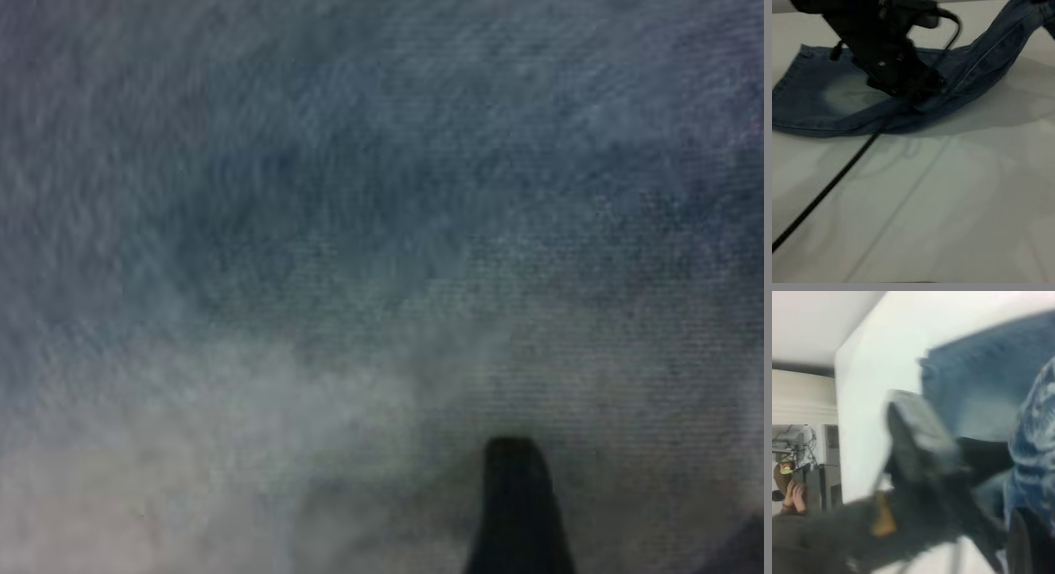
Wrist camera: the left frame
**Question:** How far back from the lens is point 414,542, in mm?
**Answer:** 126 mm.

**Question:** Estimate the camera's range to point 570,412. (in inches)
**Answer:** 4.8 in.

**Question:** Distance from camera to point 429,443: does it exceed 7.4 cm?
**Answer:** Yes.

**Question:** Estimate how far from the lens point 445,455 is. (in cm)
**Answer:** 12.4 cm.

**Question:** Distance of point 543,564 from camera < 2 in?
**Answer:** No.

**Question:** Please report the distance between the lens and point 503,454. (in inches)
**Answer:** 4.6 in.

